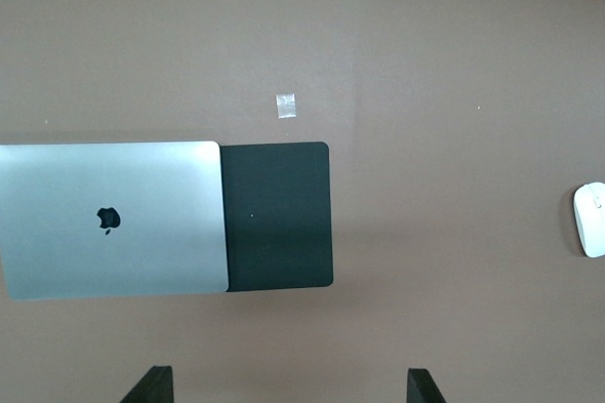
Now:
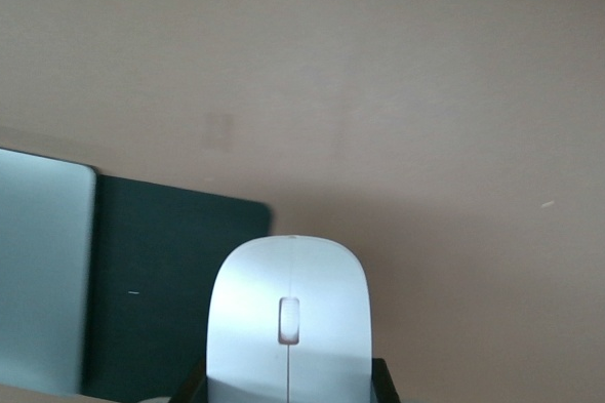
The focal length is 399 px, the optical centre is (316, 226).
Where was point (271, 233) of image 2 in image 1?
[330, 159]
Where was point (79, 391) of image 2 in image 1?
[228, 288]
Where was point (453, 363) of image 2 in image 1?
[448, 213]
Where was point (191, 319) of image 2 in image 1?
[290, 223]
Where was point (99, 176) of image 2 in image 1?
[220, 146]
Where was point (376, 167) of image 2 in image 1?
[381, 107]
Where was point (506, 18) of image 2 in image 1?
[434, 11]
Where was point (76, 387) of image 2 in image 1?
[225, 285]
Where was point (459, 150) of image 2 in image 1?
[425, 88]
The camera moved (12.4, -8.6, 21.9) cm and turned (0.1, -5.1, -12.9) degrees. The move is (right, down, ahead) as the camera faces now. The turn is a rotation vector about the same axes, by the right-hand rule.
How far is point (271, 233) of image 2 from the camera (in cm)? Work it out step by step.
Same point in image 1: (330, 159)
Lens distortion: small
Without the rotation = (330, 159) rotated by (-0.1, 5.1, 12.9) degrees = (380, 168)
Disparity in x = 380 − 271 = 109 px
Pixels from centre = 380 − 316 = 64 px
Depth = (focal length × move right − pixels from centre × move ahead) ÷ disparity = (399 × 12.4 − 64 × 21.9) ÷ 109 = (4947.6 − 1401.6) ÷ 109 = 3546 ÷ 109 = 32.5 cm
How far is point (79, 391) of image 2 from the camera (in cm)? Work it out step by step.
Same point in image 1: (228, 288)
Lens distortion: small
Without the rotation = (228, 288) rotated by (-0.1, 5.1, 12.9) degrees = (253, 271)
Disparity in x = 253 − 79 = 174 px
Pixels from centre = 253 − 316 = -63 px
Depth = (focal length × move right − pixels from centre × move ahead) ÷ disparity = (399 × 12.4 − (-63) × 21.9) ÷ 174 = (4947.6 − (-1379.7)) ÷ 174 = 6327.3 ÷ 174 = 36.4 cm
